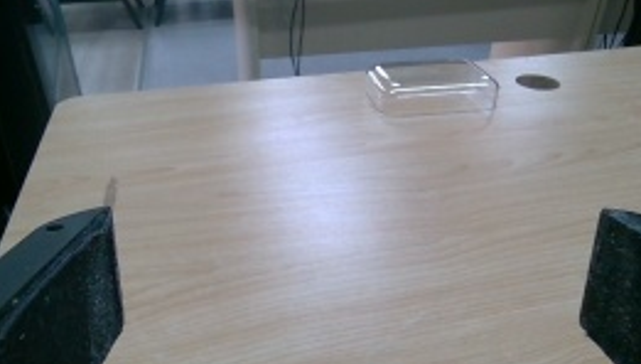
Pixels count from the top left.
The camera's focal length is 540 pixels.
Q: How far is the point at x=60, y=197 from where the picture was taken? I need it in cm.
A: 43.3 cm.
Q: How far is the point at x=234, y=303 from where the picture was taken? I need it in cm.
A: 32.4 cm.
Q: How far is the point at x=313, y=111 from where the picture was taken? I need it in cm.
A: 57.3 cm.
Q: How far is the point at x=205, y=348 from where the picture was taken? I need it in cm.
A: 29.3 cm.
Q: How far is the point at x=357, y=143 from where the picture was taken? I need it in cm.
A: 50.5 cm.
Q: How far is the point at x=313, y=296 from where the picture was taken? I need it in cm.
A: 32.9 cm.
